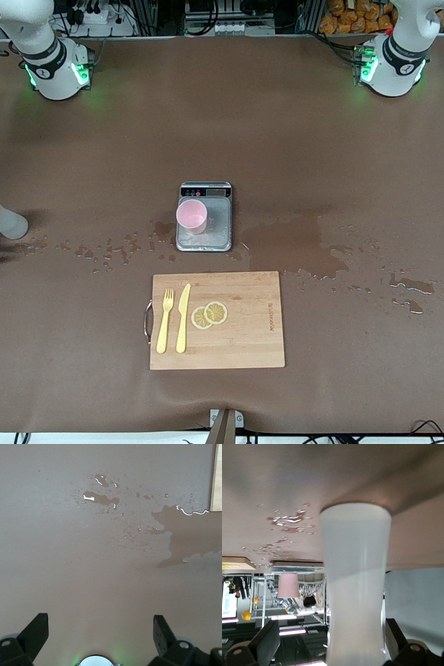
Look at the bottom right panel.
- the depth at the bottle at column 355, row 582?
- roughly 14.9 cm
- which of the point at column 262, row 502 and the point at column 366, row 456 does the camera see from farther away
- the point at column 262, row 502
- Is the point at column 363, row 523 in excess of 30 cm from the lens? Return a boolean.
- false
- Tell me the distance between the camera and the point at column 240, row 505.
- roughly 15.5 cm
